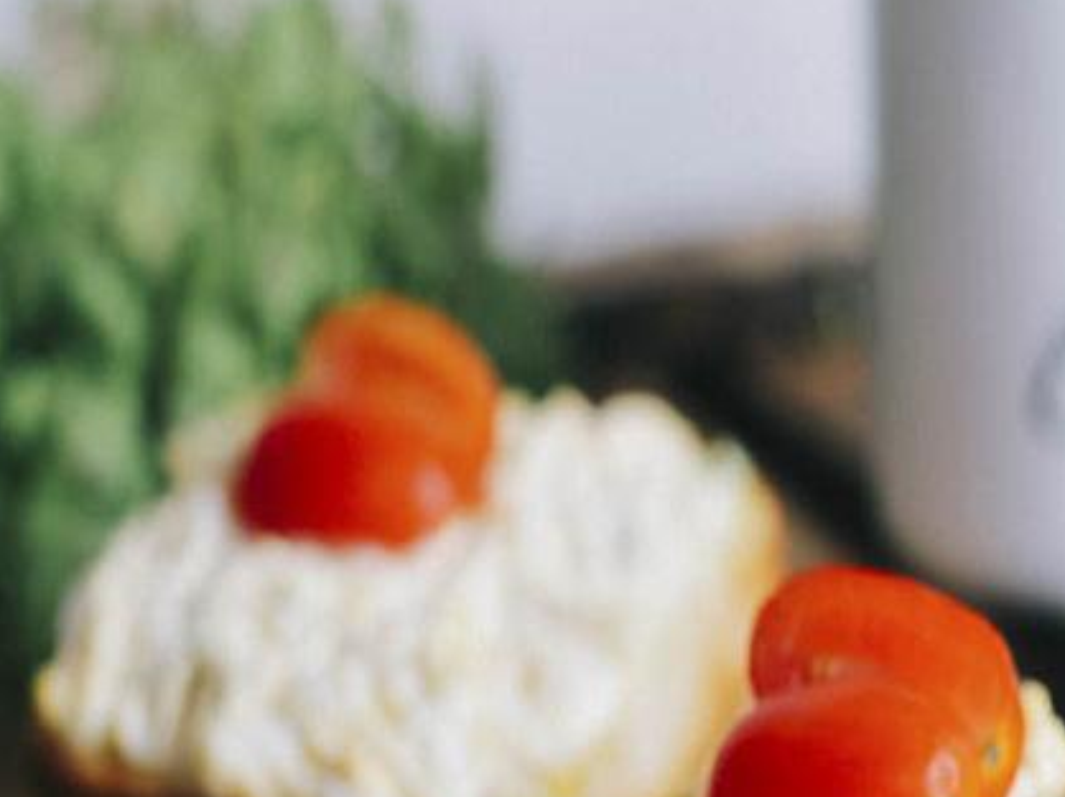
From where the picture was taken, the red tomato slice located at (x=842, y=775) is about 17 inches away.
